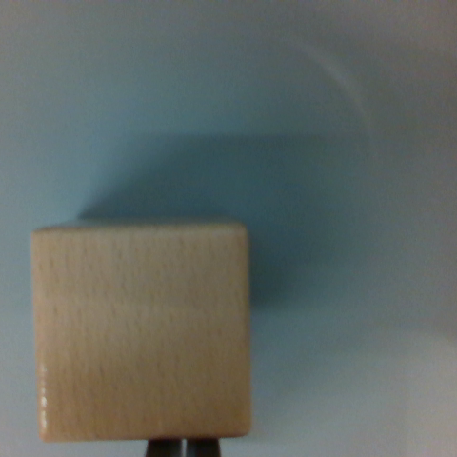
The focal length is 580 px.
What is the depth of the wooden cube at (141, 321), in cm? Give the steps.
True size ≈ 4.3 cm
Edge pixels: (139, 223), (144, 438)
Size in pixels = √((144 - 139)² + (438 - 223)²) = 215 px
Distance = focal length · true size / size in pixels = 580 · 4.3 / 215 = 11.6 cm
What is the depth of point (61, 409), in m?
0.116
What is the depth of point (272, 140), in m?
0.159
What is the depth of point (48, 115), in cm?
15.8
